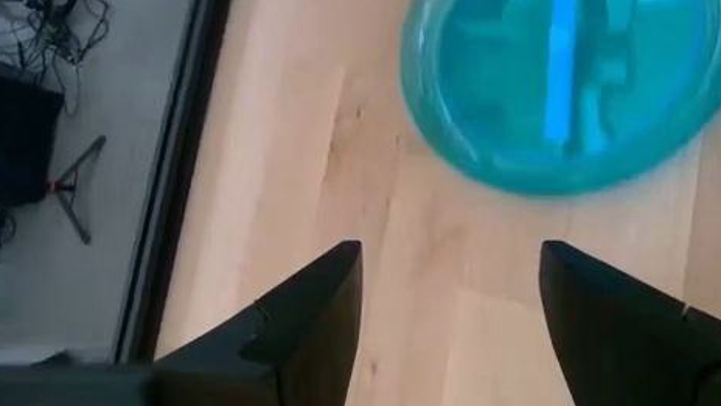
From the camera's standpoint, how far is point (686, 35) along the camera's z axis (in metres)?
0.199

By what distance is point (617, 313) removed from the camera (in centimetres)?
7.2

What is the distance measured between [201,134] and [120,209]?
1820 millimetres

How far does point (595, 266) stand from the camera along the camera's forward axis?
88 mm

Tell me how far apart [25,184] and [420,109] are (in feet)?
8.050

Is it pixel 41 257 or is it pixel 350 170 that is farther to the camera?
pixel 41 257

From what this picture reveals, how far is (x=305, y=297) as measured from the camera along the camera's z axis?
0.079 meters

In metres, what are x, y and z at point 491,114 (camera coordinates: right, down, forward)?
(0.065, -0.044, 0.244)

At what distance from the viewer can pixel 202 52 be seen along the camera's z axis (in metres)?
0.355

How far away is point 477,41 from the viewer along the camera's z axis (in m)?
0.253

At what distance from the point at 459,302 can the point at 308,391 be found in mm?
183

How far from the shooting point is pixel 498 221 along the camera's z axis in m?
0.236

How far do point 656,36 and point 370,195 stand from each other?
15.8cm

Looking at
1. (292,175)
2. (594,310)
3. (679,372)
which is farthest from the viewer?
(292,175)

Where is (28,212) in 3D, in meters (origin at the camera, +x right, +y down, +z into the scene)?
(-1.469, 0.039, 2.369)

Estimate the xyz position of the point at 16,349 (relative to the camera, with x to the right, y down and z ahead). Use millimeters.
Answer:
(-1436, 610, 2258)

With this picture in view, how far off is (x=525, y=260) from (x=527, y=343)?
0.120 ft

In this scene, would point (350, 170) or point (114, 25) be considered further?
point (114, 25)

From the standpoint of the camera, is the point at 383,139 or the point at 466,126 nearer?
the point at 466,126

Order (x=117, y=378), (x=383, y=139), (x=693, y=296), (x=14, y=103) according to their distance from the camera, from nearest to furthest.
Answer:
(x=117, y=378) → (x=693, y=296) → (x=383, y=139) → (x=14, y=103)

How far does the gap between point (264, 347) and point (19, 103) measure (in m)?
2.595

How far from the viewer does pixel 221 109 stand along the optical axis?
35.3 cm

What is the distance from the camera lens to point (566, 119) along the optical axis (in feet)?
0.732
